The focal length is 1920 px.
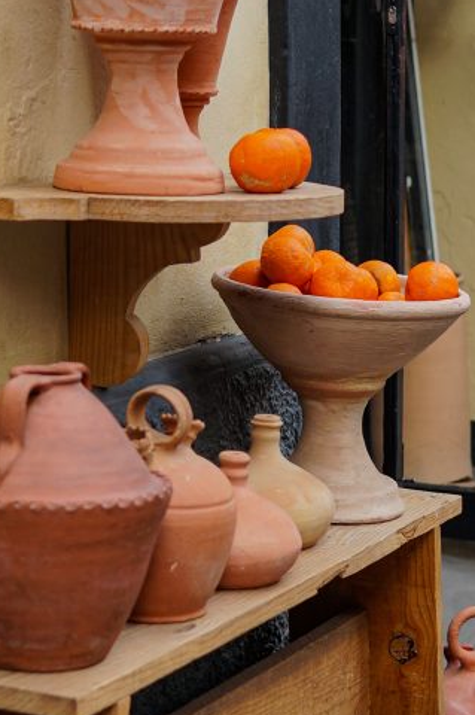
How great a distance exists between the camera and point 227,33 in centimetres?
308

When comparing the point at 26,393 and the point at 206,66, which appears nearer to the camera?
the point at 26,393

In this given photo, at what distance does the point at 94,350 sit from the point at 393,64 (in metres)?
1.67

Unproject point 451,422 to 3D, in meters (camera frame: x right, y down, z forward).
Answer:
(0.59, 0.18, 5.31)

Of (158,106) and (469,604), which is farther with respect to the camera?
(469,604)

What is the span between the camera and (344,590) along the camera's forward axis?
11.3 ft

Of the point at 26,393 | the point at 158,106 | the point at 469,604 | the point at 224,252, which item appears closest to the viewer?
the point at 26,393

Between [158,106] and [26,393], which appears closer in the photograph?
[26,393]

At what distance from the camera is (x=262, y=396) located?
3543 millimetres

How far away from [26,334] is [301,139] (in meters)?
0.51

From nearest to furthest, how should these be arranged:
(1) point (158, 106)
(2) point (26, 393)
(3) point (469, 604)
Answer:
(2) point (26, 393), (1) point (158, 106), (3) point (469, 604)

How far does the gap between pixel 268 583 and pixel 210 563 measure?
0.21 m

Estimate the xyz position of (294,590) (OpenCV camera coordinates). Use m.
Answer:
(0.08, 0.34, 2.79)

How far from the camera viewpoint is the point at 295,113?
361 cm

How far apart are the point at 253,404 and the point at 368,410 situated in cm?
105

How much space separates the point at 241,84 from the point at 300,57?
171 mm

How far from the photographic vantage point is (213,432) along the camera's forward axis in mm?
3342

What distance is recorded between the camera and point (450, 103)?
5.63 m

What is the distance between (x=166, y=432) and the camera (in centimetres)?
292

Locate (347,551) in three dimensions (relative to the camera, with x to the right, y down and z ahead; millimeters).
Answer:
(175, 308, 3041)

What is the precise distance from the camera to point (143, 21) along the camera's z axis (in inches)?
106

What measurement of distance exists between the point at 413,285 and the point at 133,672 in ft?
3.44

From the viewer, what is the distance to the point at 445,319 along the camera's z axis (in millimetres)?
3112
